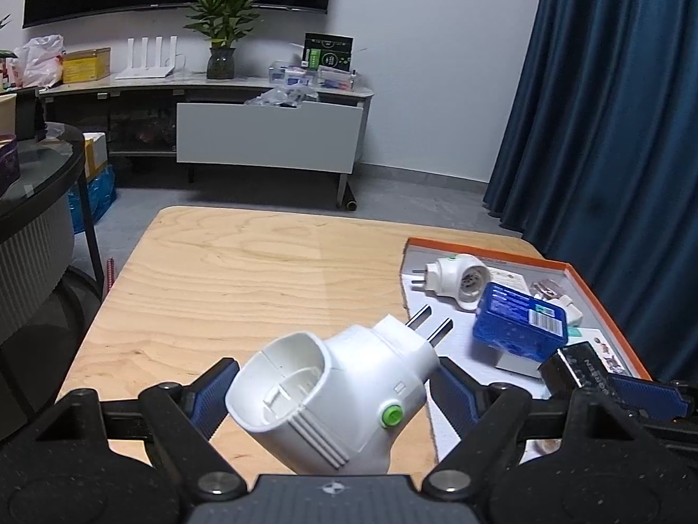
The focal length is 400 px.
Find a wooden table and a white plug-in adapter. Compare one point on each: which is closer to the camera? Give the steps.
Wooden table: pixel (234, 295), depth: about 36.7 cm
White plug-in adapter: pixel (334, 399), depth: about 10.9 cm
Compare the depths: 10.9 < 36.7
Closer: white plug-in adapter
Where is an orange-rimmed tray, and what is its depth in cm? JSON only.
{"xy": [582, 297], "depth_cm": 40.4}
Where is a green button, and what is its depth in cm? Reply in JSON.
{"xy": [392, 413], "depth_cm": 11.7}
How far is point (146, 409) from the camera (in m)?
0.085
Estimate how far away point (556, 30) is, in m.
1.113
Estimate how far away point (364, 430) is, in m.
0.112
